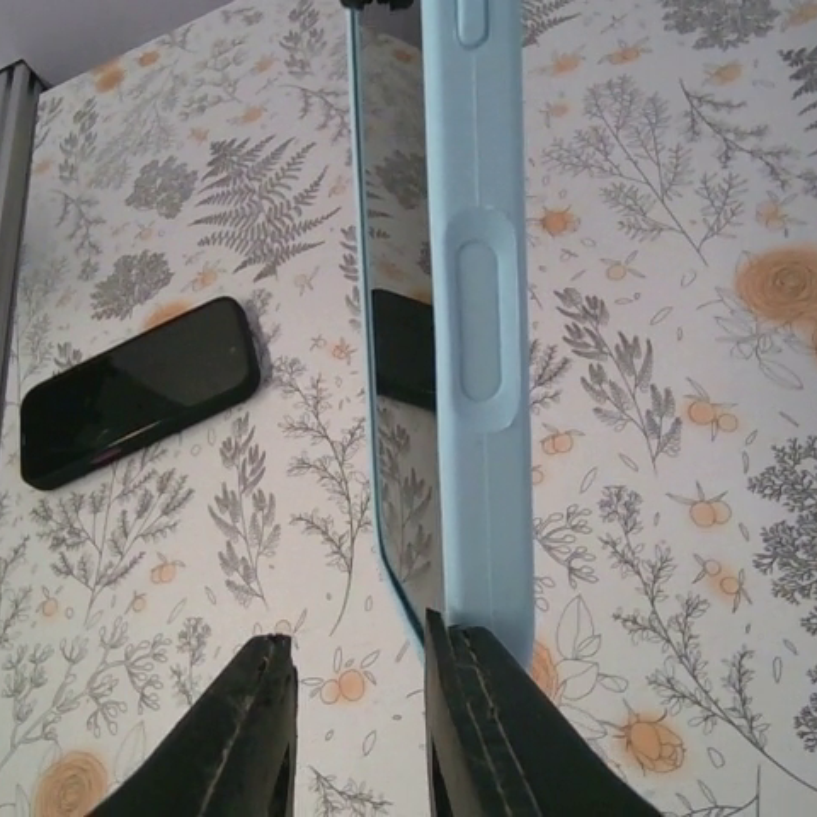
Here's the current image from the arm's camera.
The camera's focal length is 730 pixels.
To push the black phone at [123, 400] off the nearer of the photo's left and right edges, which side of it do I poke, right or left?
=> Right
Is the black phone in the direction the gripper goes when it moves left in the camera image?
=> Yes
